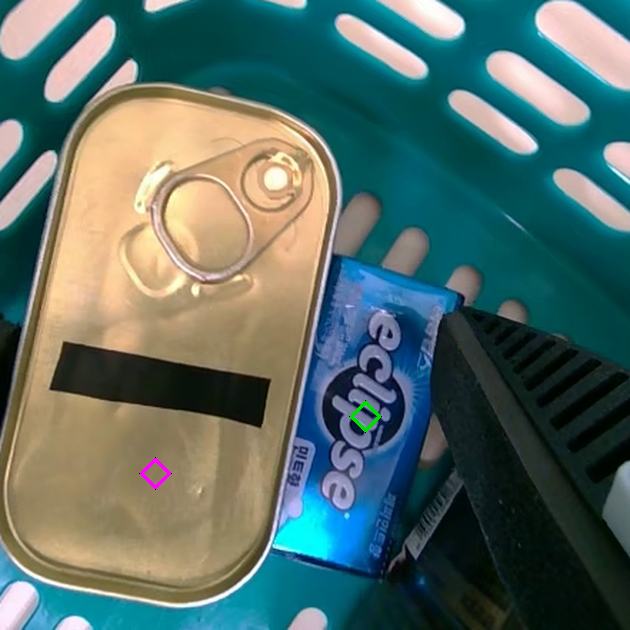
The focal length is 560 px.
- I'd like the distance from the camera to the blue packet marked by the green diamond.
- The camera is 14.0 centimeters from the blue packet marked by the green diamond.
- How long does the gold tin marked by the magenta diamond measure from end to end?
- About 10.1 centimeters, I think.
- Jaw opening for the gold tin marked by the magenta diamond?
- Around 5.7 centimeters across.
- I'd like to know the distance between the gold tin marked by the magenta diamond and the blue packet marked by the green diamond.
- 5.5 centimeters or so.
